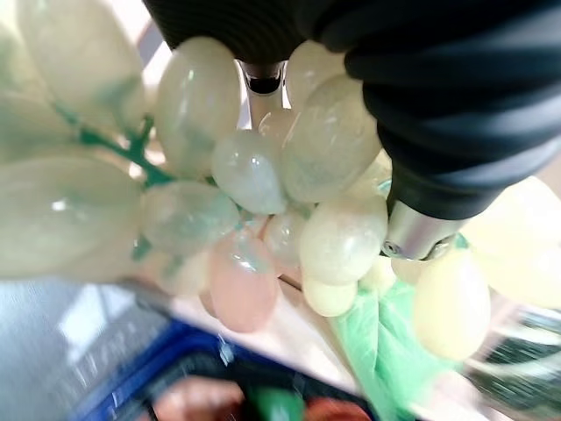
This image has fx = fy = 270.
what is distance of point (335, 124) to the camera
Looks like 6.4 cm.
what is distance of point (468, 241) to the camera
Looks like 10.1 cm.
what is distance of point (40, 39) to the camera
Looks like 6.0 cm.
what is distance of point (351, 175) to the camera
Looks like 7.2 cm.
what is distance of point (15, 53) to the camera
Looks like 7.2 cm.
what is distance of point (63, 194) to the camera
Looks like 7.1 cm.
